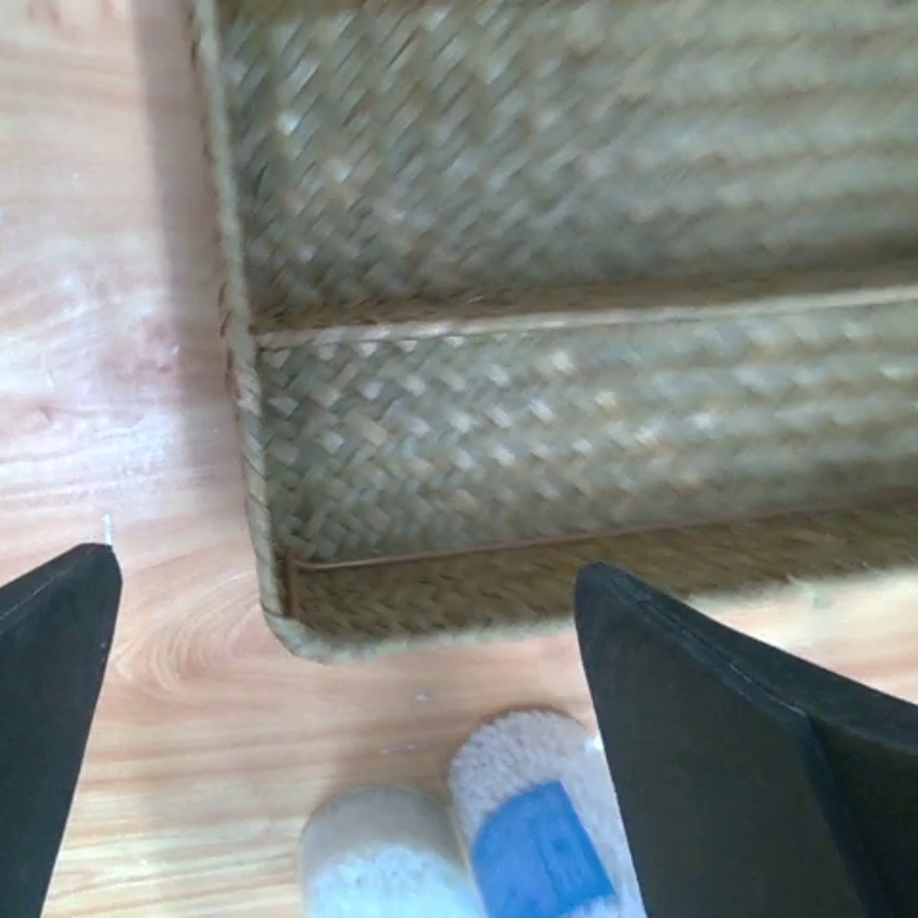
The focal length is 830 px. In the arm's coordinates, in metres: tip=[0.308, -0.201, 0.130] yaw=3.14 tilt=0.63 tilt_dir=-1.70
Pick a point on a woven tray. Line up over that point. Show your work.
Woven tray: pixel (683, 291)
Going straight down, the gripper lands at: (311, 430)
Gap right in the image ≈ 0.114 m
Gap up in the image ≈ 0.046 m
Image right, in the arm's axes = (cos(yaw), sin(yaw)) = (cos(3.14), sin(3.14)) = (-1.000, 0.002)
Image up, in the arm's axes = (-sin(yaw), cos(yaw)) = (-0.002, -1.000)
Move = gap right × image right + gap up × image up = 0.114 × (-1.000, 0.002) + 0.046 × (-0.002, -1.000) = (-0.114, -0.046) m
New position = tip + move = (0.308, -0.201) + (-0.114, -0.046) = (0.194, -0.247) m
Length of the move = √((-0.114)² + (-0.046)²) = 0.123 m
Lined up before moving (within 0.02 m)? 0.123 ≥ 0.02, so no
